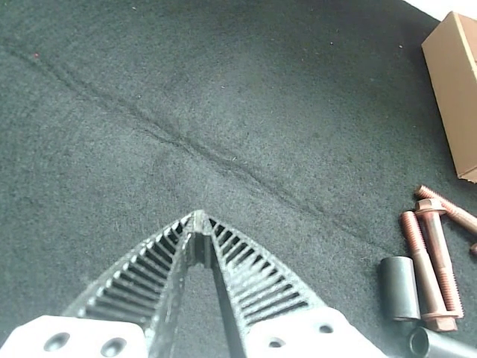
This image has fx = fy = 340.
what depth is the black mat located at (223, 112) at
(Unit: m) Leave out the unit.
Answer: 0.224
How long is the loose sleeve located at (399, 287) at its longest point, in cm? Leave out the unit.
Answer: 3.5
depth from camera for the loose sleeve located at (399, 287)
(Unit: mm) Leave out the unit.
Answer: 190
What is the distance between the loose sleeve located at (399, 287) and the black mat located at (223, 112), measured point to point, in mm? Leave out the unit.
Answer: 149
